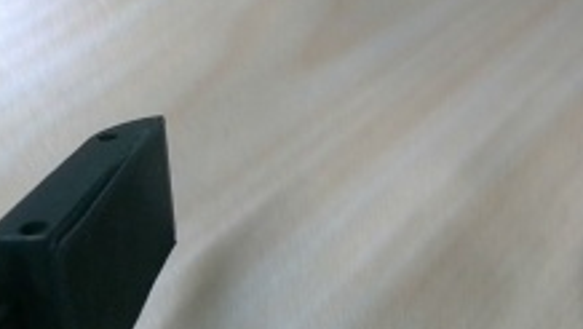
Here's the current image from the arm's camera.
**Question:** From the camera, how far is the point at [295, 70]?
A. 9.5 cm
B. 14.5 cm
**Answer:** B

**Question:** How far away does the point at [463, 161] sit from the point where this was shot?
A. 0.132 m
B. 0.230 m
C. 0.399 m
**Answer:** A

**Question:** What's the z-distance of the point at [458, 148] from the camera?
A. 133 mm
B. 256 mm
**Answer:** A

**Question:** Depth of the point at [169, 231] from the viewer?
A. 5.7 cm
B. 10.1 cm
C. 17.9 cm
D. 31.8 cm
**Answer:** B

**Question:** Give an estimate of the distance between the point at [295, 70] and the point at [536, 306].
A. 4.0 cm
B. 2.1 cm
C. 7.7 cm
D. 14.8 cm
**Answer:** C

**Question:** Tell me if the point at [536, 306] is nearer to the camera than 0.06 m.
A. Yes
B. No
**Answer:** B

